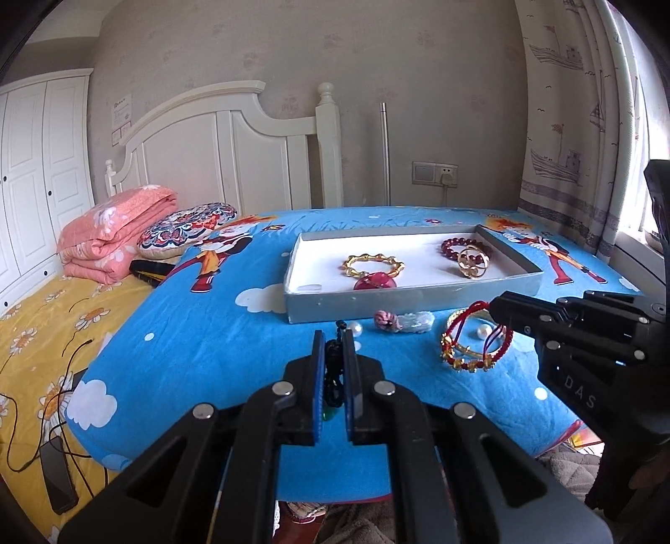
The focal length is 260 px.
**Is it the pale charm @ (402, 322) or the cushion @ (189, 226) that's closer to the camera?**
the pale charm

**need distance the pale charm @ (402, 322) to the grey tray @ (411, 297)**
1.0 inches

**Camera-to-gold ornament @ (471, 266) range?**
11.5 inches

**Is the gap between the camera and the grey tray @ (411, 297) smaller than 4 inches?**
nope

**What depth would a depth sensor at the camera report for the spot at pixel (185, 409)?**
5.9 inches

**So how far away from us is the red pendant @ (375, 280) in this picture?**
9.9 inches

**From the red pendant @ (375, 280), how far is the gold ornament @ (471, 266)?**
5.4 inches

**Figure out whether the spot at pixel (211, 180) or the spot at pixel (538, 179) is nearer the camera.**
the spot at pixel (538, 179)

